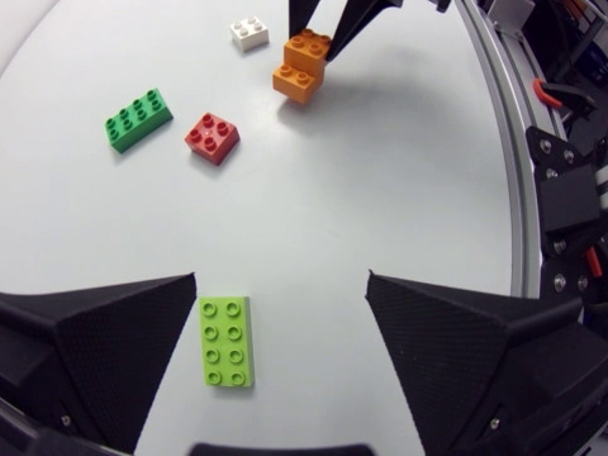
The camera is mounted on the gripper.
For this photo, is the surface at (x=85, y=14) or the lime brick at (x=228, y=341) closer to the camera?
The nearer one is the lime brick at (x=228, y=341).
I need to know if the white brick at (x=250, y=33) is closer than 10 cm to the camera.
No.
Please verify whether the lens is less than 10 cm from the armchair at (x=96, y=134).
I can't spot any armchair.
